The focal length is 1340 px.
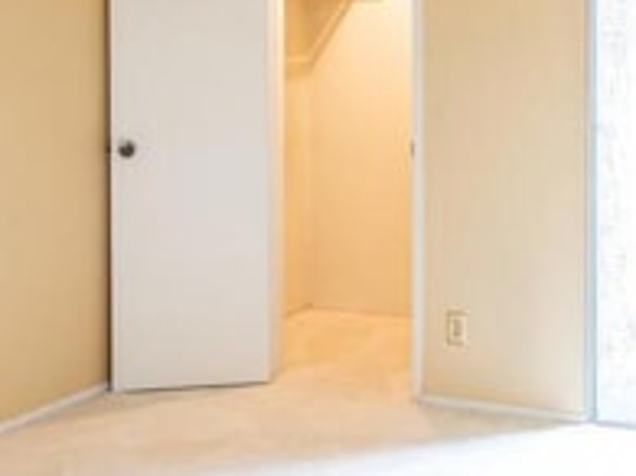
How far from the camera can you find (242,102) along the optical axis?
531 cm

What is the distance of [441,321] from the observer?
5173mm

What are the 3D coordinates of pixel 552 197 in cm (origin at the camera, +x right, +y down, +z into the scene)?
(86, -15, 490)

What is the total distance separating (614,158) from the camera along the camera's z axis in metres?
4.86

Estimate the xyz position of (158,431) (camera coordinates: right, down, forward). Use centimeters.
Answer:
(-57, 69, 477)

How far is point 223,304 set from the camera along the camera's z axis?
17.7 feet

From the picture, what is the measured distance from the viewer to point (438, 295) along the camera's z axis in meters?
5.16

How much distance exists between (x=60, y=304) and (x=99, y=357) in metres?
0.34

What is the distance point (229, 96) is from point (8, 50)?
37.6 inches

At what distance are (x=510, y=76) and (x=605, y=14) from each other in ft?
1.33

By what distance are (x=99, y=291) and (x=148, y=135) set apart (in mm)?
648

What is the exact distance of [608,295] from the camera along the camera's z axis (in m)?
4.91

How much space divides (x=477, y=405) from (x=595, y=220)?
33.2 inches

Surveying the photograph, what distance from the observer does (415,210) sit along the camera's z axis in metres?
5.20

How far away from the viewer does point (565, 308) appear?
4915 mm

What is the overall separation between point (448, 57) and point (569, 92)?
496mm

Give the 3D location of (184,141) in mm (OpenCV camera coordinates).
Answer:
(-529, -382, 5304)

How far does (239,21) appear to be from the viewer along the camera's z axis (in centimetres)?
528
